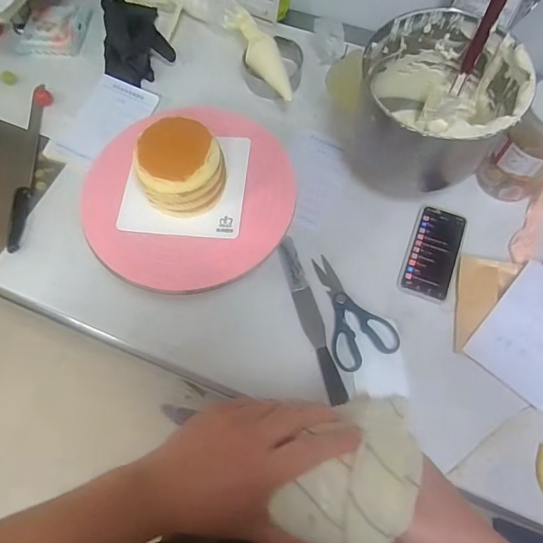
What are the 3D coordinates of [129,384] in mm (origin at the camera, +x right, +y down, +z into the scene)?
(-484, 385, 1467)

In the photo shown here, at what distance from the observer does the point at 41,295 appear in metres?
0.686

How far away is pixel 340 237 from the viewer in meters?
0.712

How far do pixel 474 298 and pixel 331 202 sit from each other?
0.274 m

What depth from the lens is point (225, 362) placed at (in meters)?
0.698

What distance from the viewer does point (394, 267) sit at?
685 millimetres

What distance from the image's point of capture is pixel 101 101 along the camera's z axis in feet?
2.686

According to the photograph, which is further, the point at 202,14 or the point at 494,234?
the point at 202,14

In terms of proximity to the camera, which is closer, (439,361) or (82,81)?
(439,361)

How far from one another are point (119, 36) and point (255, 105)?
0.297 m

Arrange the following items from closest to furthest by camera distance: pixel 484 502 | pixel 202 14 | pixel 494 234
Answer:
pixel 484 502 → pixel 494 234 → pixel 202 14

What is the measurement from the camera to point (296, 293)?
0.672 metres

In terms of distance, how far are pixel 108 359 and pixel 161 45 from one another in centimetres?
107.0

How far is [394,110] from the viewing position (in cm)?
77.1

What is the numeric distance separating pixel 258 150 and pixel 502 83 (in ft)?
1.243

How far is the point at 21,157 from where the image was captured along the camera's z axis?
0.777 metres

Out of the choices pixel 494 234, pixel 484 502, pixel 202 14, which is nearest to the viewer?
pixel 484 502

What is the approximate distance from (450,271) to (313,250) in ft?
0.717

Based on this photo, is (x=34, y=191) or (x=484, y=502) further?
(x=34, y=191)

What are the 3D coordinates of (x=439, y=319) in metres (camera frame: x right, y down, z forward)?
(0.257, 0.073, 0.656)

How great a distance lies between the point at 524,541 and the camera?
2.996 ft

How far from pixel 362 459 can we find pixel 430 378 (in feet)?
1.095

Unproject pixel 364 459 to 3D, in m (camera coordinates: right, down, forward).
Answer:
(0.070, 0.140, 0.322)
